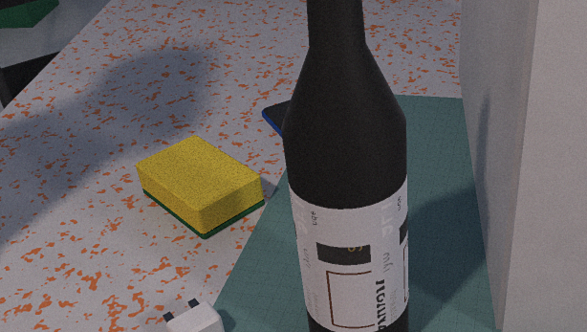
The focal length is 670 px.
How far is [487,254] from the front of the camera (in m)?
0.547

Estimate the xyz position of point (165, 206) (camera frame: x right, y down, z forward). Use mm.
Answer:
(-124, 39, 659)

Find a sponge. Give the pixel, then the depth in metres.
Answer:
(201, 186), 0.627 metres

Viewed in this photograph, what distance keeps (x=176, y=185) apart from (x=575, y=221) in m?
0.362

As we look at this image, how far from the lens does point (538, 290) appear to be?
0.456m

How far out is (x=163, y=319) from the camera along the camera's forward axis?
1.781ft

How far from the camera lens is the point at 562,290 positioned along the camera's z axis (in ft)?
1.485

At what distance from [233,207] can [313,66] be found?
0.281m

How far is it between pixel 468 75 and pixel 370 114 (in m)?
0.361

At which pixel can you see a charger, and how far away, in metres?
[194,327], 0.498 metres

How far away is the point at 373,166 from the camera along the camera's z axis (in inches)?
14.87

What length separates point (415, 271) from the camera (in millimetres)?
553

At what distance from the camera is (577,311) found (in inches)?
18.20

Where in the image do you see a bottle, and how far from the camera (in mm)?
(347,178), 379 mm

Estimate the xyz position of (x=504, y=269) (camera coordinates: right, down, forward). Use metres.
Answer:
(0.148, 0.073, 0.457)

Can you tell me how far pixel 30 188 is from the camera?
0.721 metres
